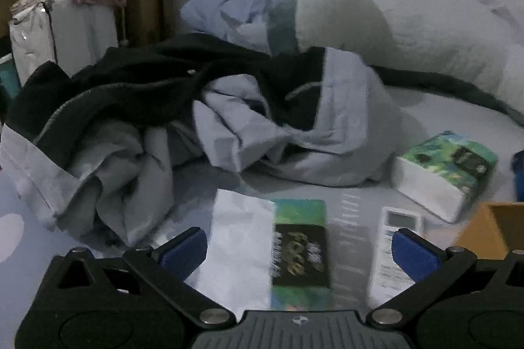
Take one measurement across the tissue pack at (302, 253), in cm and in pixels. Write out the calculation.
True size ≈ 4.1 cm
Endpoints: (271, 255), (327, 253)
Size in pixels = √((327 − 271)² + (255 − 253)²) = 56 px
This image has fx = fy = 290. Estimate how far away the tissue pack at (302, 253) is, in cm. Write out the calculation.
Distance from the camera = focal length × true size ÷ size in pixels = 290 × 4.1 ÷ 56 = 21.2 cm
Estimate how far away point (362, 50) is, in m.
0.503
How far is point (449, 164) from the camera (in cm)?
31.6
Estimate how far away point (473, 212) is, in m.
0.317
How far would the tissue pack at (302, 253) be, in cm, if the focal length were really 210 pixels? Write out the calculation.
Distance from the camera = focal length × true size ÷ size in pixels = 210 × 4.1 ÷ 56 = 15.4 cm
